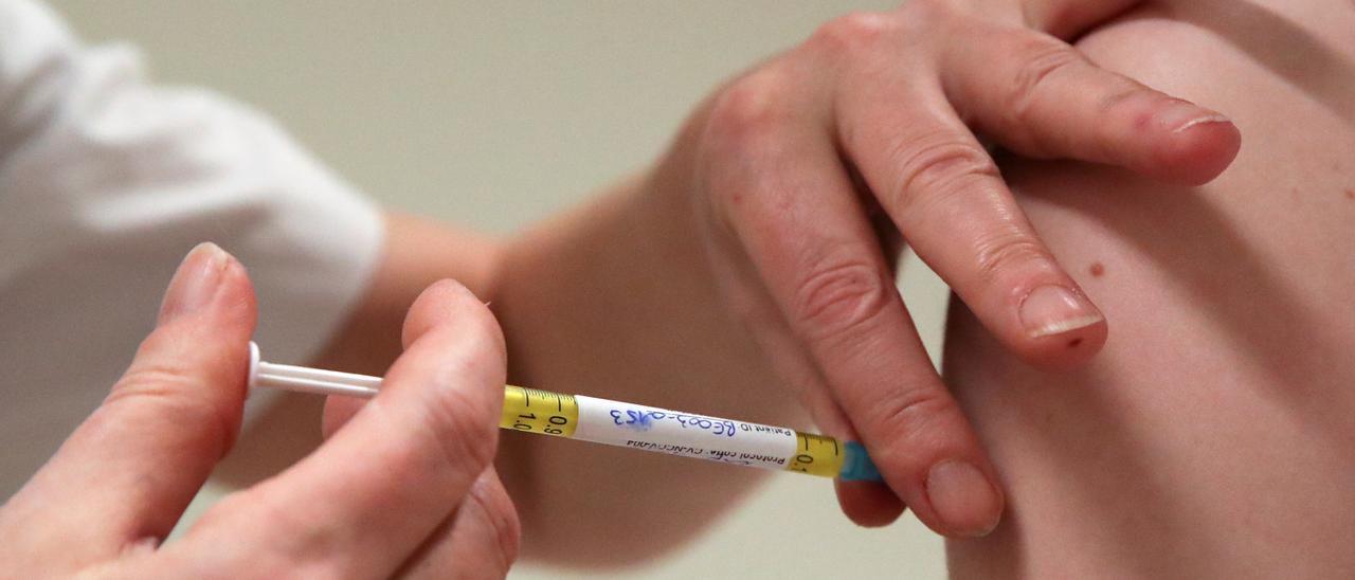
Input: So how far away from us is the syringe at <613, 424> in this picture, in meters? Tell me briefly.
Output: It's about 0.258 metres away.
